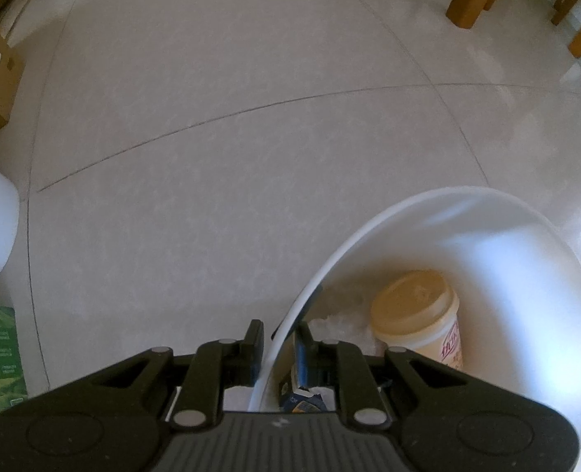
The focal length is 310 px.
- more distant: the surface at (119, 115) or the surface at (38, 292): The surface at (119, 115).
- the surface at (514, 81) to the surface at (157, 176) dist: 76 centimeters.
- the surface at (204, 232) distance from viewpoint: 34 centimeters.
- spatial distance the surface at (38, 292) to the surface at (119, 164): 21 centimeters.
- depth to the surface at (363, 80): 43 centimeters.
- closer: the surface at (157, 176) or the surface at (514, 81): The surface at (157, 176).
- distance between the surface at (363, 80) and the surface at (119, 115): 38 centimeters.
